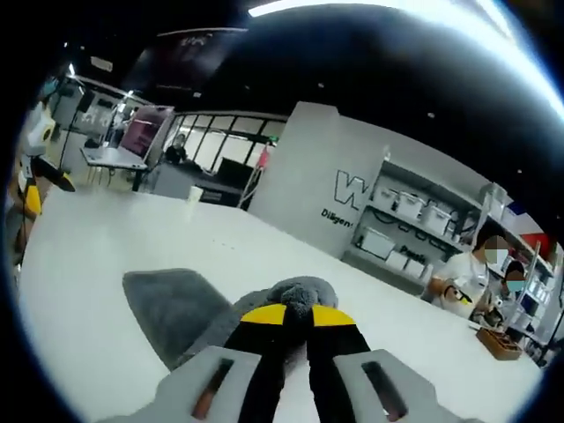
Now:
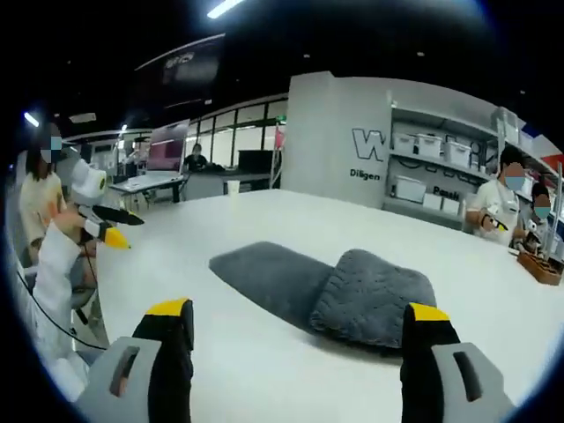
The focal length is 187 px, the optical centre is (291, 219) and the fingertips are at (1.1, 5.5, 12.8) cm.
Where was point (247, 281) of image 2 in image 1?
[149, 315]
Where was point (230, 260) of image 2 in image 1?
[145, 282]
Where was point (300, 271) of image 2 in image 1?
[203, 320]
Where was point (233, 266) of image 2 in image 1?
[145, 291]
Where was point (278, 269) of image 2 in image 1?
[186, 310]
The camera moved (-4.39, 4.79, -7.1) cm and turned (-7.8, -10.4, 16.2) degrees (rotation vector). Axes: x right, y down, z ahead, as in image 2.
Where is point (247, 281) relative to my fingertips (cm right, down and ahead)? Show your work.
Match in image 1: (149, 315)
Lens distortion: too large to triangulate
Estimated depth ≈ 29.9 cm
Right of the camera ≈ -7.6 cm
Down from the camera ≈ 10.5 cm
Offset = (right, down, depth) - fingertips = (-7.6, 10.5, 29.9) - (1.1, 5.5, 12.8) = (-8.7, 5.0, 17.1) cm
Between the fingers? no
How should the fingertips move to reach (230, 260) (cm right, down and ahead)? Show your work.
Match in image 1: (145, 282)
Lens distortion: too large to triangulate
Estimated depth ≈ 35.2 cm
Right of the camera ≈ -12.2 cm
Down from the camera ≈ 8.1 cm
Offset = (right, down, depth) - fingertips = (-12.2, 8.1, 35.2) - (1.1, 5.5, 12.8) = (-13.3, 2.6, 22.4) cm
Between the fingers? no
